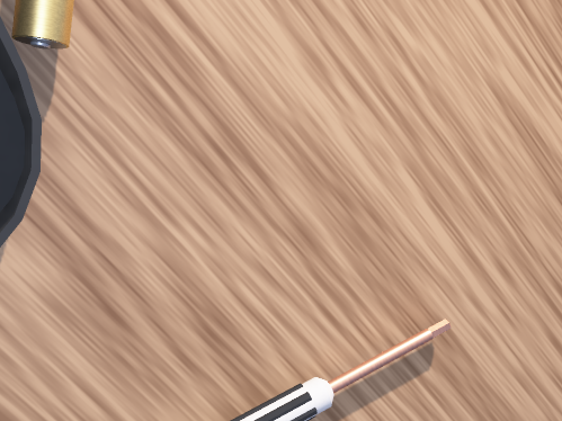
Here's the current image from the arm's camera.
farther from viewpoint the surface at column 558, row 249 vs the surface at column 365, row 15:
the surface at column 558, row 249
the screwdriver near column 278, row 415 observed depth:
268 millimeters
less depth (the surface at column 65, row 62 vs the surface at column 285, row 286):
the surface at column 65, row 62
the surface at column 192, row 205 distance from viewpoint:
264 millimeters
